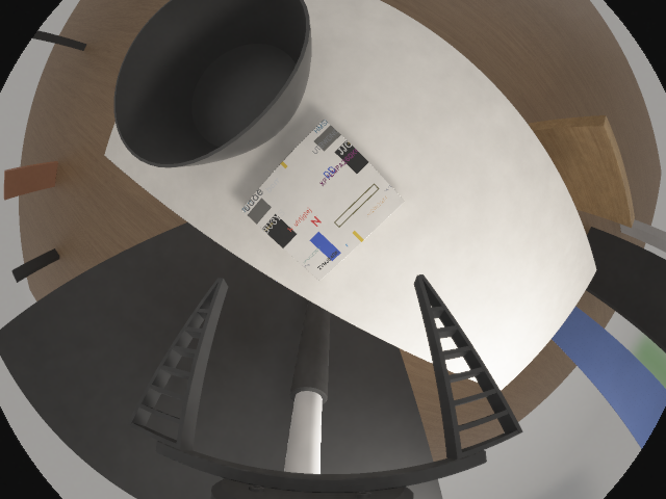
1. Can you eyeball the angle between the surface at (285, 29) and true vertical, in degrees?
12
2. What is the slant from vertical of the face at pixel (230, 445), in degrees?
0
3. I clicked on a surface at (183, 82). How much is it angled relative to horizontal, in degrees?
75
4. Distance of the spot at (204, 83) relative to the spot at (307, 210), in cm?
28.9
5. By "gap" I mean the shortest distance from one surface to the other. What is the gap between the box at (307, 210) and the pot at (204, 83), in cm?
3.2
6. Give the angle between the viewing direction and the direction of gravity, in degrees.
19
